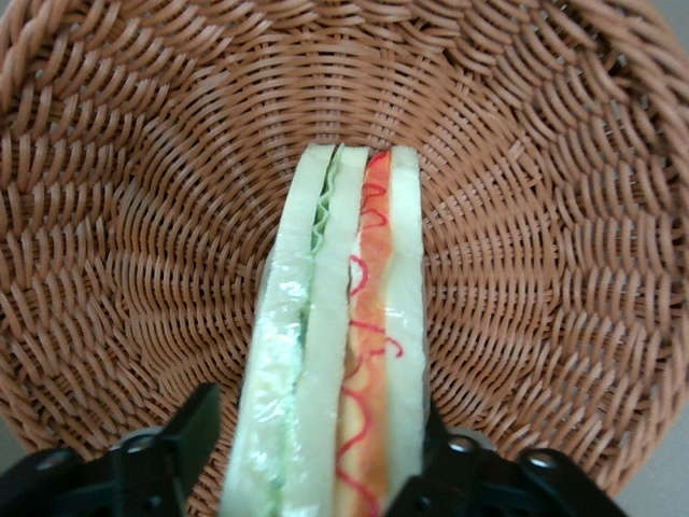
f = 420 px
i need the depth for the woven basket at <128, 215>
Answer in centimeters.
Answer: ~19.4 centimeters
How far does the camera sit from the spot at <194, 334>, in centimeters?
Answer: ~20.6 centimeters
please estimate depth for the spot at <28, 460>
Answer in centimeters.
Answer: ~10.6 centimeters
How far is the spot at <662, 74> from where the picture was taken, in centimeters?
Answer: ~13.7 centimeters
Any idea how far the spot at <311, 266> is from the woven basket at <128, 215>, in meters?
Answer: ~0.110 meters
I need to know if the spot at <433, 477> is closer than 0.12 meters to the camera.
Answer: Yes
